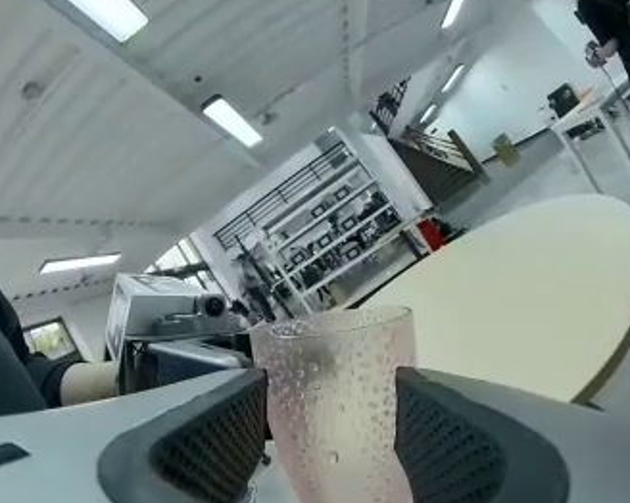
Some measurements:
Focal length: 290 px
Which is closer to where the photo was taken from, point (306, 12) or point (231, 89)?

point (306, 12)

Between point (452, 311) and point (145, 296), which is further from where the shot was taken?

point (452, 311)

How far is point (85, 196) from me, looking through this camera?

2.74 metres

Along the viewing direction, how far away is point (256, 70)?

2.71 metres

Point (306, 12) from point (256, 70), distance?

0.79 metres

